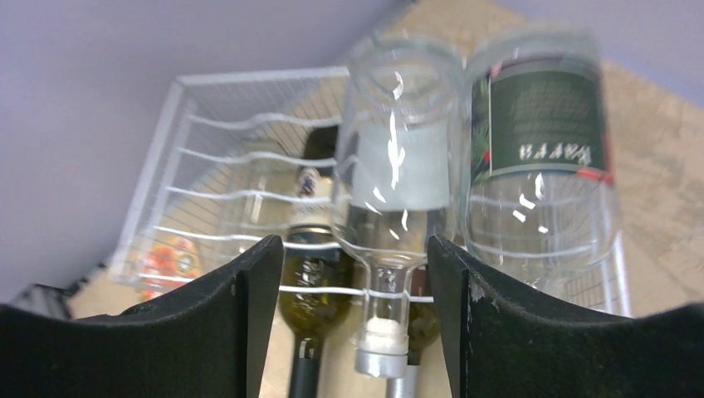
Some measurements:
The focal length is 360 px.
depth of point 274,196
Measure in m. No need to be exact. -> 0.39 meters
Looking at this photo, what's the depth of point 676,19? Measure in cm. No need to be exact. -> 36 centimeters
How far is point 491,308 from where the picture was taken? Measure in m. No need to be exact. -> 0.08 meters
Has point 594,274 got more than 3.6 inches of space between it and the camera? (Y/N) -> Y
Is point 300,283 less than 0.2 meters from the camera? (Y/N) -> N
